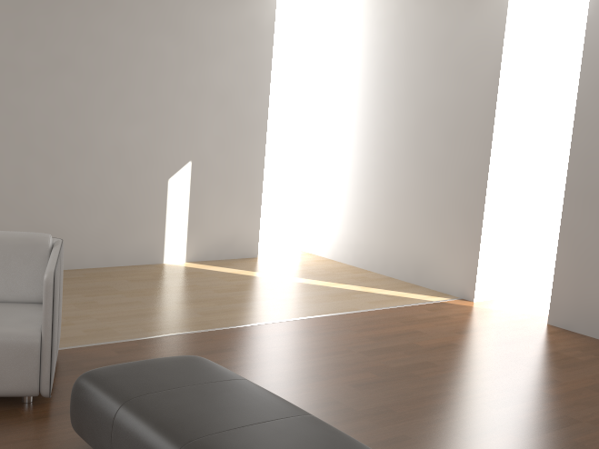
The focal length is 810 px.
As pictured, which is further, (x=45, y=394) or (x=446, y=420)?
(x=446, y=420)

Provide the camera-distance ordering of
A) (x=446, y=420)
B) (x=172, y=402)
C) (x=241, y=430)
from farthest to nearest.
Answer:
1. (x=446, y=420)
2. (x=172, y=402)
3. (x=241, y=430)

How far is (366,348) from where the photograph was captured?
516 centimetres

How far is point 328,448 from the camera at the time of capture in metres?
2.76

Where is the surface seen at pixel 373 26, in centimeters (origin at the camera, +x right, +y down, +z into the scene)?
(69, -185, 758)

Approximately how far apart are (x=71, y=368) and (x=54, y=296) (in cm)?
78

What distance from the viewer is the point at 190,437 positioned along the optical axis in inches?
108

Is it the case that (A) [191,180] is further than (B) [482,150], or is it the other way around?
(A) [191,180]

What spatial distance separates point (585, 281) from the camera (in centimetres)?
596

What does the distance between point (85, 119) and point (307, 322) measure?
2547 millimetres

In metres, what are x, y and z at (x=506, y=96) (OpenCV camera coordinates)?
(1.67, -1.03, 6.59)

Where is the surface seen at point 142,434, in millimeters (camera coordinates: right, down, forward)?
(-563, 753, 2863)

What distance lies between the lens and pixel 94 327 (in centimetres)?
510

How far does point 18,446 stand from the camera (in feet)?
10.9

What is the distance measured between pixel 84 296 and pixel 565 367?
3.34 m

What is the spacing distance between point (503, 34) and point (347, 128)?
6.29 feet

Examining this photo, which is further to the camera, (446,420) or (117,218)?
(117,218)

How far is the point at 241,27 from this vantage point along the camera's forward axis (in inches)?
290

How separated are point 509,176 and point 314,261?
2131 millimetres

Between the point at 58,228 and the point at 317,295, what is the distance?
2.20 m

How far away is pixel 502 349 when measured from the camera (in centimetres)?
542

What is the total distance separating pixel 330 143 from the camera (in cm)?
809

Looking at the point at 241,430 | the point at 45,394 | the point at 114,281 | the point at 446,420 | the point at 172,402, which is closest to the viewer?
the point at 241,430
